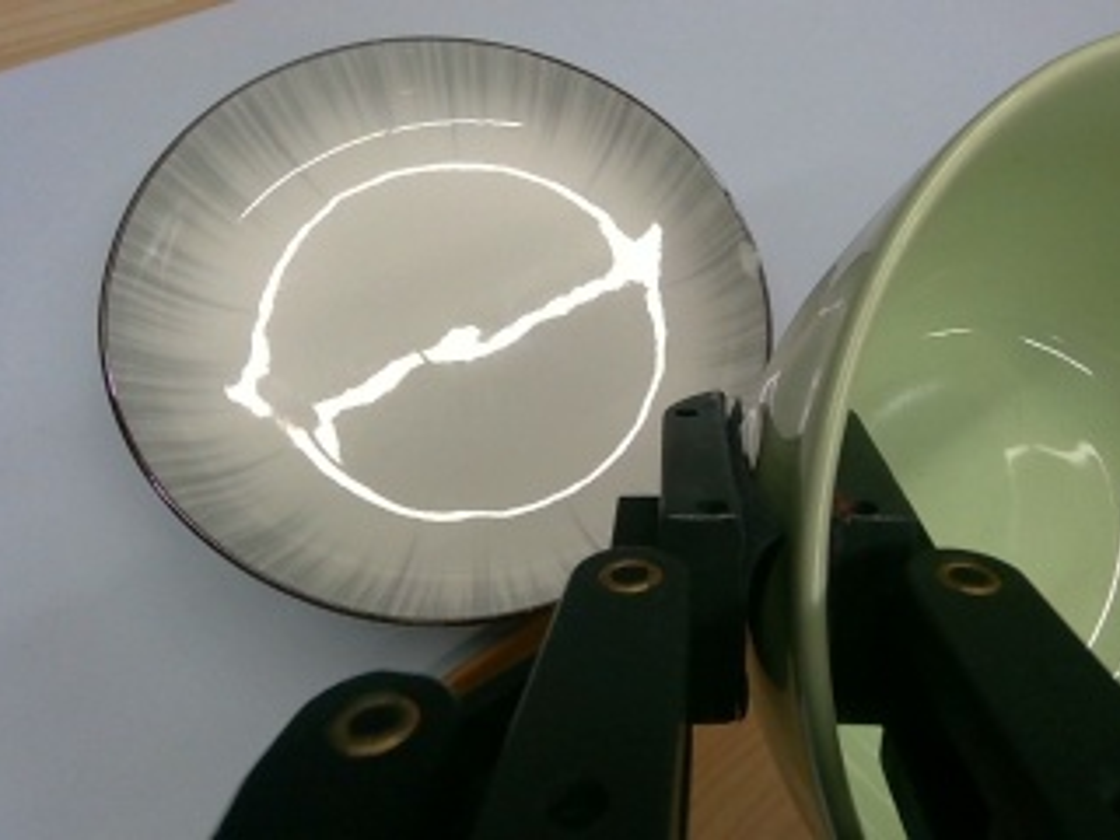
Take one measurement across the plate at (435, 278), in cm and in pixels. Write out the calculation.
True span ~ 18.0 cm
Edges: (207, 538), (620, 95)
Span in pixels = sqrt((620 - 207)**2 + (538 - 95)**2) = 606 px
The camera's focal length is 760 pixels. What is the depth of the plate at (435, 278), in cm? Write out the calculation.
Depth = focal length * true span / span in pixels = 760 * 18.0 / 606 = 22.6 cm
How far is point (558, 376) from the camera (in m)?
0.24
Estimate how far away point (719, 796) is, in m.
0.22
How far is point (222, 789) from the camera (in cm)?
19.2
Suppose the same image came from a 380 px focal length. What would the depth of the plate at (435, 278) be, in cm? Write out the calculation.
Depth = focal length * true span / span in pixels = 380 * 18.0 / 606 = 11.3 cm
